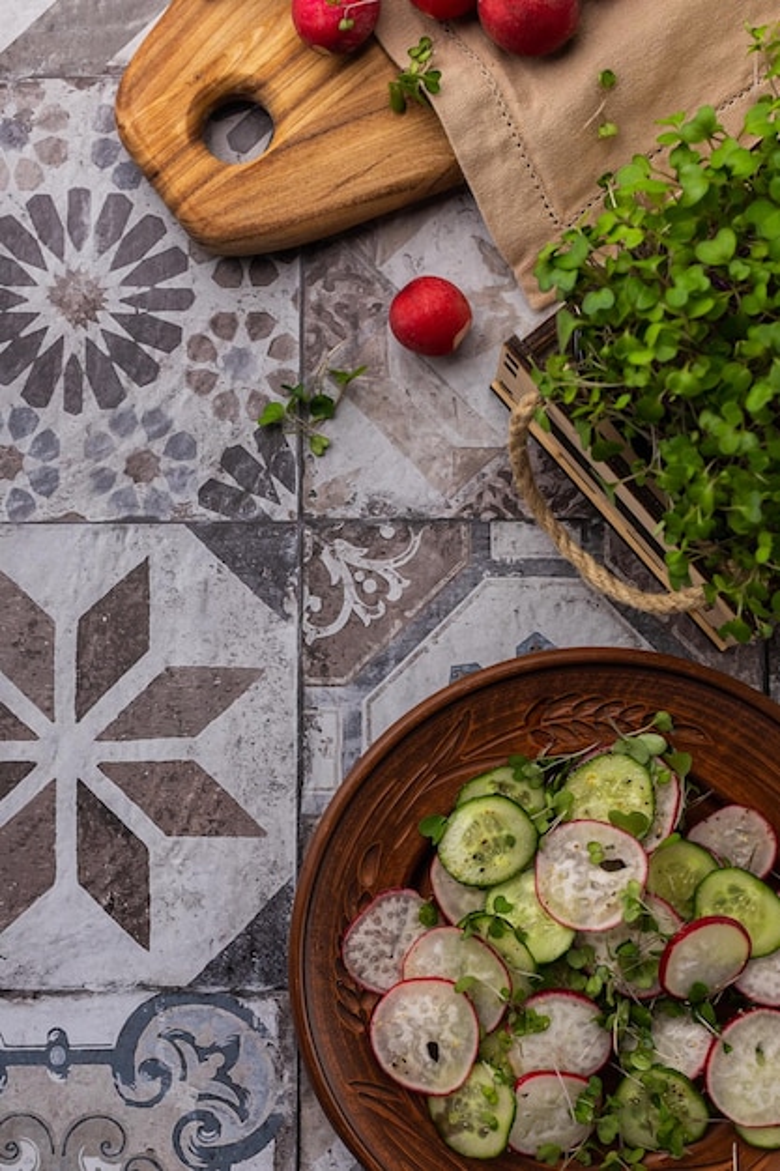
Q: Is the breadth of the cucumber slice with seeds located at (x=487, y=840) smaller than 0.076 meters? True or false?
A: true
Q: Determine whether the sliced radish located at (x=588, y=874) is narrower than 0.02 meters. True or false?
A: false
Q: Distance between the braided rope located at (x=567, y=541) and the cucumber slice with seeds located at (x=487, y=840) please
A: approx 0.117 meters
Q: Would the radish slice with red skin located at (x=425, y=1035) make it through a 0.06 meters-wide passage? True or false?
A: true
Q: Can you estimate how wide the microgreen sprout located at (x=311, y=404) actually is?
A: Roughly 0.029 meters.
